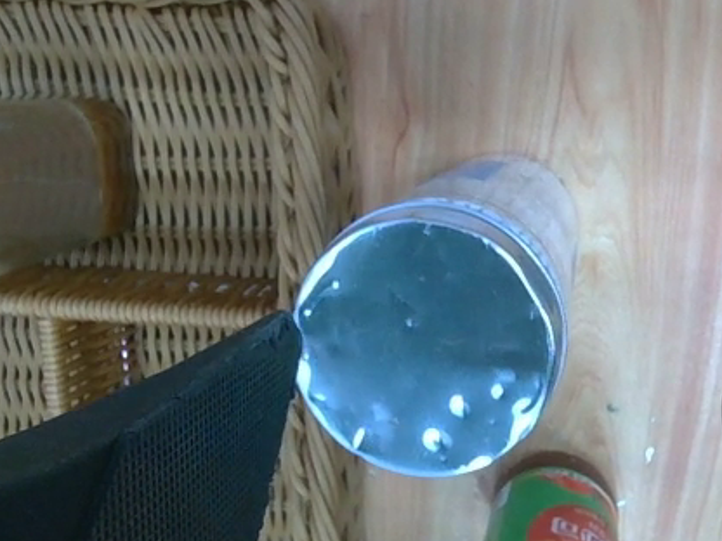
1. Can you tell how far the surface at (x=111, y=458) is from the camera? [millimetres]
Roughly 89 mm
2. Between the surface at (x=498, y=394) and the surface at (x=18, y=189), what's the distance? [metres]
Roughly 0.180 m
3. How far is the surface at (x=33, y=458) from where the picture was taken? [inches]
Roughly 3.4 in
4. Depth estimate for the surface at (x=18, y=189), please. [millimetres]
Roughly 261 mm
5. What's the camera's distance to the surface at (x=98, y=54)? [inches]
Roughly 12.5 in
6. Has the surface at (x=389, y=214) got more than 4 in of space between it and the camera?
Yes
